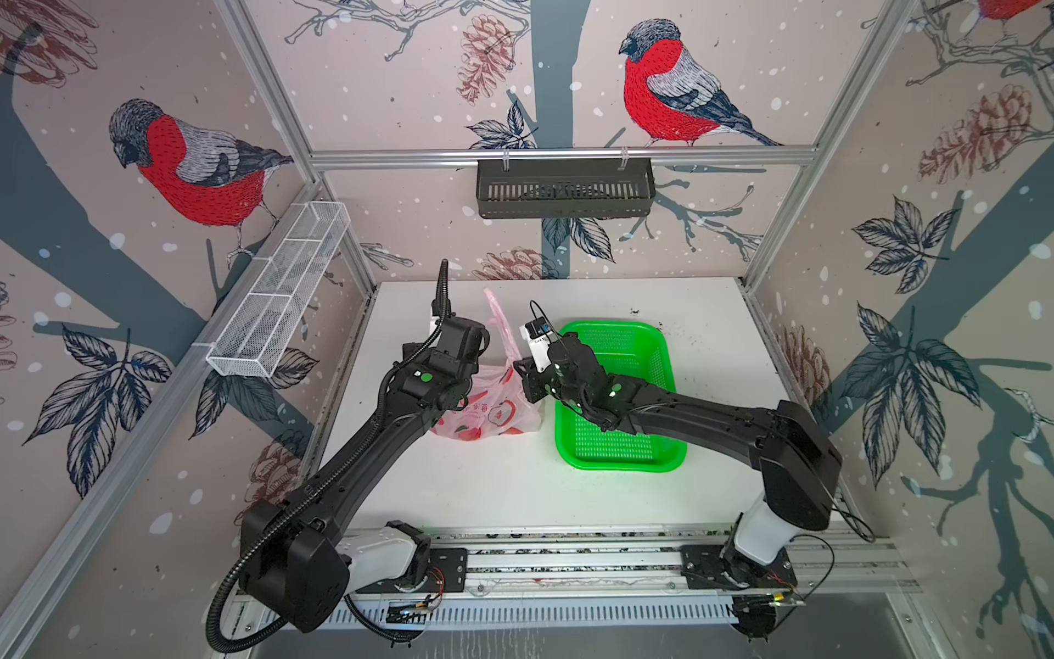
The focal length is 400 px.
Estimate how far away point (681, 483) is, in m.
0.811
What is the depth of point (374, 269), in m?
1.252
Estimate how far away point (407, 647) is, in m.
0.674
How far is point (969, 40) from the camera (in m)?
0.623
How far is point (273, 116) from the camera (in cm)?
86.5
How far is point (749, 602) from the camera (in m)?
0.714
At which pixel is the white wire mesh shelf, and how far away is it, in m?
(278, 286), 0.810 m
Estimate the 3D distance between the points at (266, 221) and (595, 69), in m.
0.783
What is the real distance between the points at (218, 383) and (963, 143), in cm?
129.8
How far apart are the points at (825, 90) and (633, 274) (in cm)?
62.8
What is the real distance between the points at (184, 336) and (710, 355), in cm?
113.7
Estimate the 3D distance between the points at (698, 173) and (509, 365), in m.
0.697
